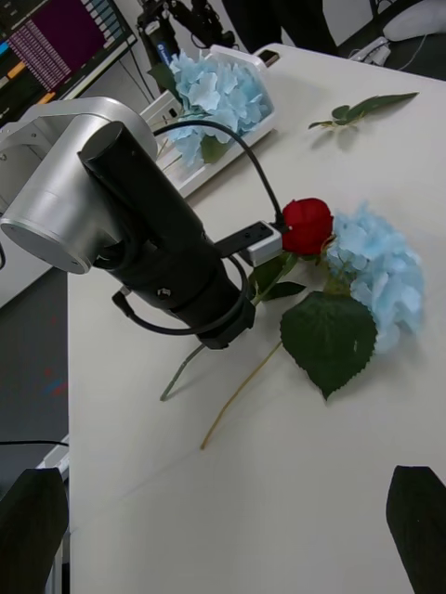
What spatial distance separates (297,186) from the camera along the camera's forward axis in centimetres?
55.8

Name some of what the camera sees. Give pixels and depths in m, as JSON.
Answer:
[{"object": "blue flower", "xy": [377, 265], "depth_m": 0.328}, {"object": "red flower", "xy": [306, 224], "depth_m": 0.386}]

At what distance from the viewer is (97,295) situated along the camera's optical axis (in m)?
0.698

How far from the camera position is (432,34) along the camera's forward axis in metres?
1.876

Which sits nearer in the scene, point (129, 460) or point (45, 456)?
point (129, 460)

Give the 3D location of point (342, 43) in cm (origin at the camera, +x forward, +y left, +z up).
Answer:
(228.6, -78.5, 161.8)

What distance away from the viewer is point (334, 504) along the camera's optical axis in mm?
299

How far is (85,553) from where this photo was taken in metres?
0.398

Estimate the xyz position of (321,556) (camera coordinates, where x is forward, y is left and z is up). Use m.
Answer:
(0.285, -0.082, -0.204)

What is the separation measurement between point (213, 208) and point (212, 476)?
44.1 cm

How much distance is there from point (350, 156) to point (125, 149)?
0.400m

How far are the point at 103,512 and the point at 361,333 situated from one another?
34.9 centimetres

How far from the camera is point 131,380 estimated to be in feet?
1.686

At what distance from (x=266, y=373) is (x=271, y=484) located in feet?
0.370

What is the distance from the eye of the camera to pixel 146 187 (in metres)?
0.258

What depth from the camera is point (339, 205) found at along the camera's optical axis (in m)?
0.488

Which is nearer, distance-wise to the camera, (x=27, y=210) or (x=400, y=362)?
(x=27, y=210)
